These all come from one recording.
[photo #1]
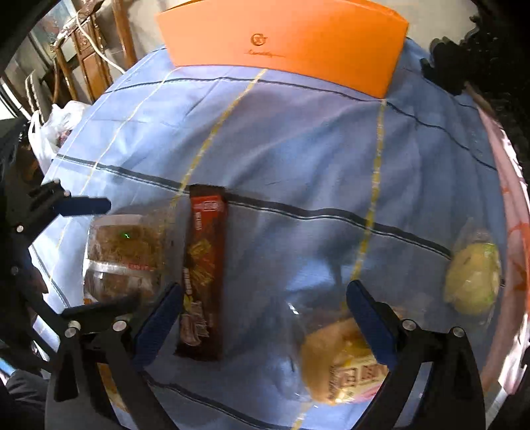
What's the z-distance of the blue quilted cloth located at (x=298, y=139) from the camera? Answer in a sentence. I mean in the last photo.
The camera depth at the blue quilted cloth located at (x=298, y=139) is 161 mm.
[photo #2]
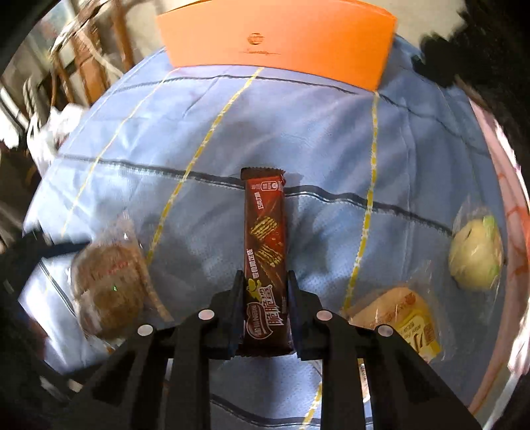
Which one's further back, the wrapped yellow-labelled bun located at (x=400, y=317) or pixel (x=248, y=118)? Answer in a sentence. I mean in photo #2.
For the wrapped yellow-labelled bun located at (x=400, y=317) versus pixel (x=248, y=118), the deeper object is pixel (x=248, y=118).
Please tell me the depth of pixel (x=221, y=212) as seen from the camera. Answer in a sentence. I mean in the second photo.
The distance from the camera to pixel (x=221, y=212) comes out to 136 mm.
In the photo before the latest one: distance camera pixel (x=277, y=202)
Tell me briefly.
Pixel (x=277, y=202) lies at roughly 140 mm from the camera.
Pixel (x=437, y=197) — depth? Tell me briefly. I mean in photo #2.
The z-distance from the camera to pixel (x=437, y=197) is 126 mm.
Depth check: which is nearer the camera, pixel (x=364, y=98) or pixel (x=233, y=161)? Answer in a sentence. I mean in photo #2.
Of the two, pixel (x=364, y=98) and pixel (x=233, y=161), the one nearest the camera is pixel (x=233, y=161).
